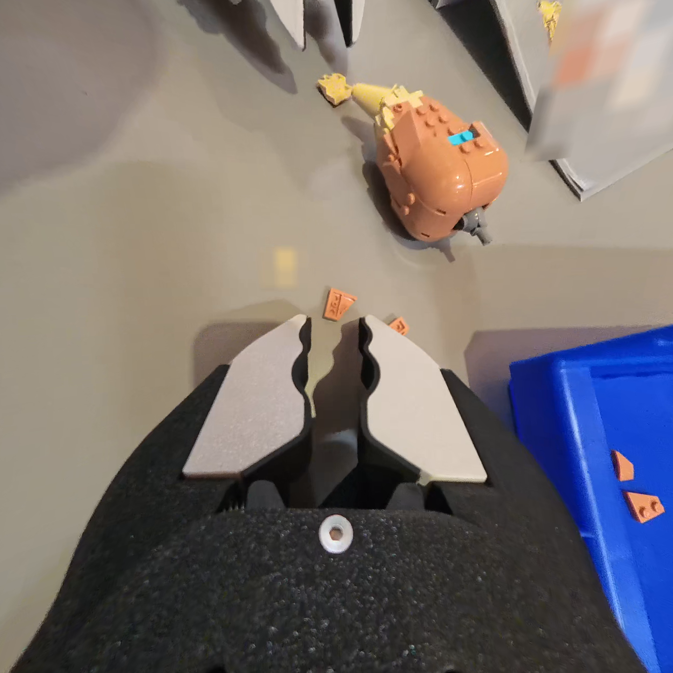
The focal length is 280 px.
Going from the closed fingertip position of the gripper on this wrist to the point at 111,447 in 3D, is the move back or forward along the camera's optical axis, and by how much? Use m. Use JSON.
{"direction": "back", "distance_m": 0.019}

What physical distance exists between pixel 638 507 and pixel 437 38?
1.053 feet

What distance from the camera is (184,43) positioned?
174mm

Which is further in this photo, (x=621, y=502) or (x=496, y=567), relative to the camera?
(x=621, y=502)

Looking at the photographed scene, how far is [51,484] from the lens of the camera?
0.394ft

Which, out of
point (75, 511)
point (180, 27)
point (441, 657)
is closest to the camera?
point (441, 657)

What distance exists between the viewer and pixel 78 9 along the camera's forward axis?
0.169 metres

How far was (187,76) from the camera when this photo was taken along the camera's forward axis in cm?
17.0

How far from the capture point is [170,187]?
0.507ft

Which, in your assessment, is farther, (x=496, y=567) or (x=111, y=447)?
(x=111, y=447)

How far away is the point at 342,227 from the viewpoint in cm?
16.4

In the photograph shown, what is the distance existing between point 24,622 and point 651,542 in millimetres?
288

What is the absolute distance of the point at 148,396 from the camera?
5.21 inches

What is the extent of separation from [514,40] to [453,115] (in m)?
0.109

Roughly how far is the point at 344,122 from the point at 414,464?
0.658ft

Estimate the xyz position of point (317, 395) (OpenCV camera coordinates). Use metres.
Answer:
(-0.010, 0.030, 0.143)

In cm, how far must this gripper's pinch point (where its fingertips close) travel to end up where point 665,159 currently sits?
28.3

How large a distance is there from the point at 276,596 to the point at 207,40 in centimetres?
27.2

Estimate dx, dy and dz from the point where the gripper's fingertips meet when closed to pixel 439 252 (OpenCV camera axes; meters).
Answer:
(0.062, -0.042, 0.025)

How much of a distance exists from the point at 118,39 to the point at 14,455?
9.18 inches

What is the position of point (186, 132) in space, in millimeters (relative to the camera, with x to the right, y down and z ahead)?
(-86, -117, 162)

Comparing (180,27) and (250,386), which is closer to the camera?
(250,386)

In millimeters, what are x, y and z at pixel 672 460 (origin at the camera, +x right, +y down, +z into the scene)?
(188, 69, 158)

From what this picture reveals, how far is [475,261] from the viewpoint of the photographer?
17.2 cm

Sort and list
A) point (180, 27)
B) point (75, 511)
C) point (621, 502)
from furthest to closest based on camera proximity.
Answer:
1. point (180, 27)
2. point (621, 502)
3. point (75, 511)

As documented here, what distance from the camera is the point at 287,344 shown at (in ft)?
0.345

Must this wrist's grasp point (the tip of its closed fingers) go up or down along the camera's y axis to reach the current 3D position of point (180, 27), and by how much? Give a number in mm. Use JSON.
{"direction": "up", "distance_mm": 185}
